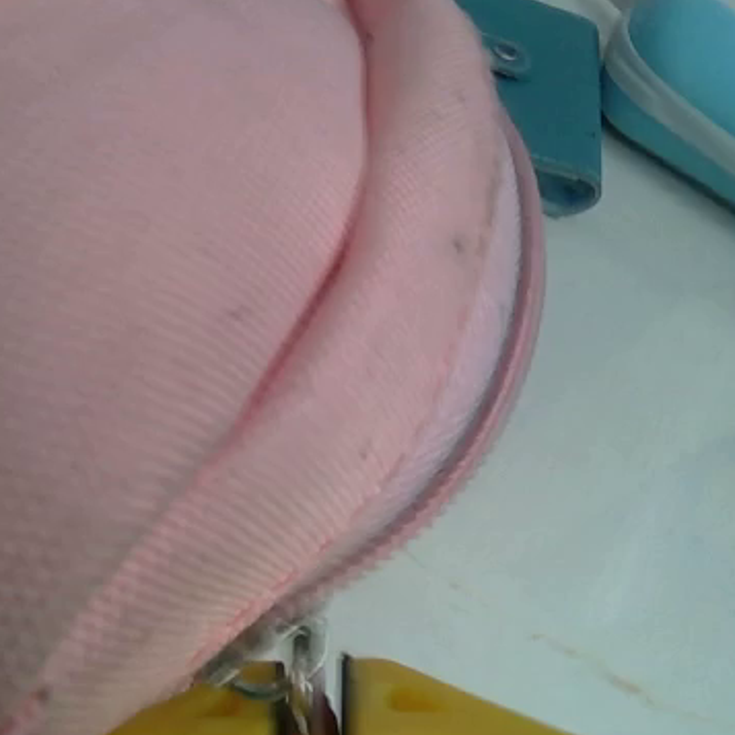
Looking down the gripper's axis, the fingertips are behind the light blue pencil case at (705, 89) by 26 centimetres.
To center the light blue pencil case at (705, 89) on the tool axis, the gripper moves 15 centimetres right and 4 centimetres up.
